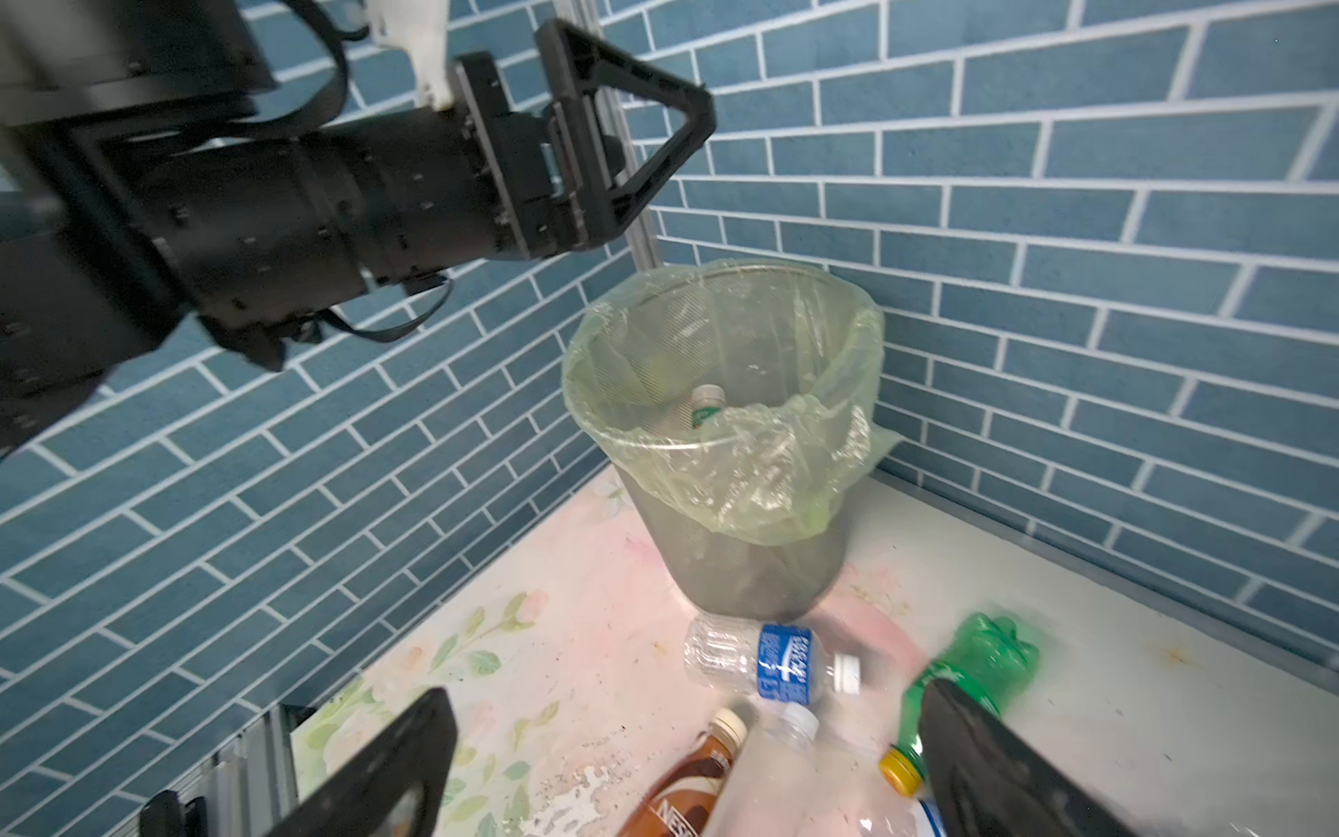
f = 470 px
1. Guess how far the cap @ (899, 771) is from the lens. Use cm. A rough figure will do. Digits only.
37
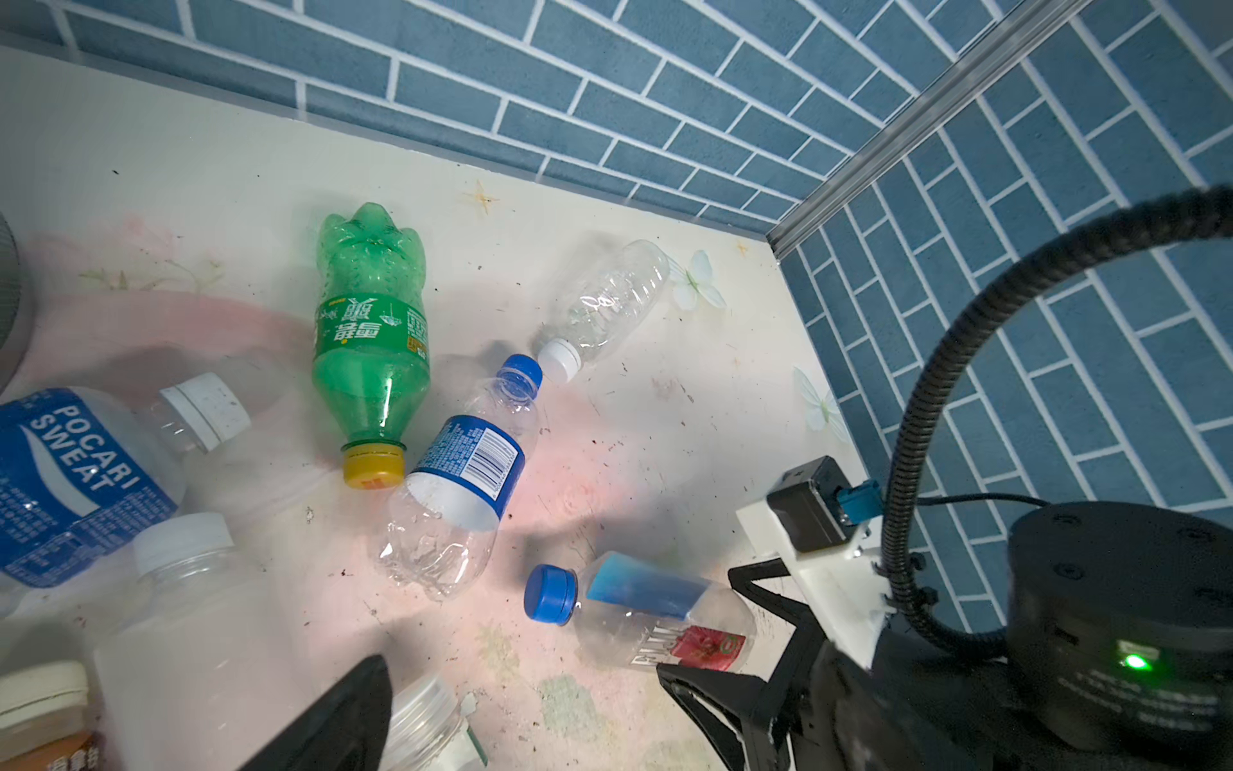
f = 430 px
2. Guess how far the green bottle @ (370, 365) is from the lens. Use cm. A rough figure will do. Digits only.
24
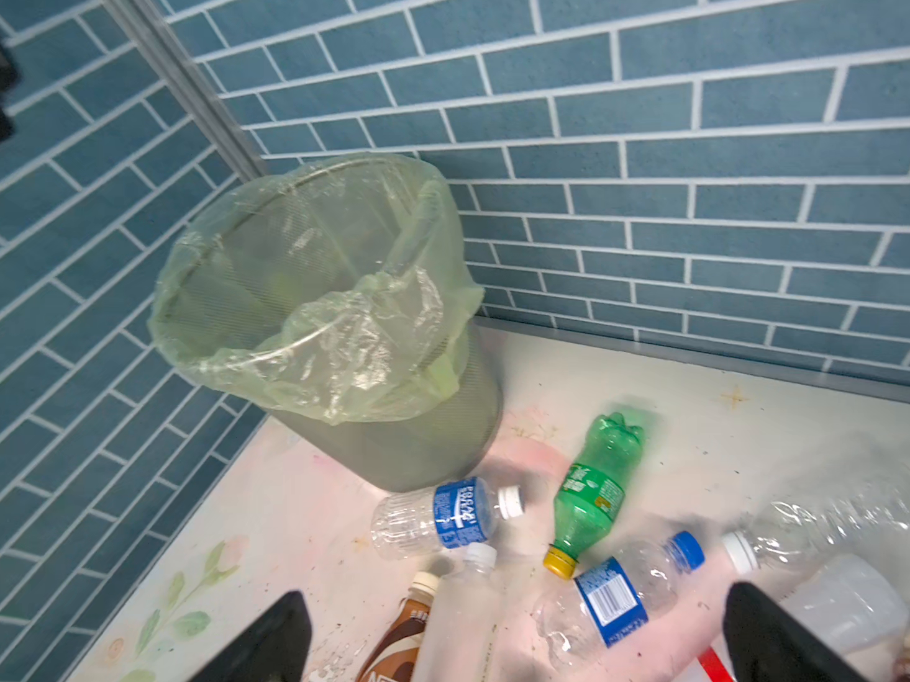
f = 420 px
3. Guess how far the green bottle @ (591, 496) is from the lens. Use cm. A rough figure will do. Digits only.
40
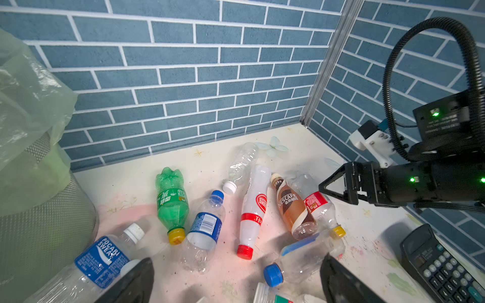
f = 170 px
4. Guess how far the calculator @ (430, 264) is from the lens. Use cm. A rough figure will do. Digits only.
35
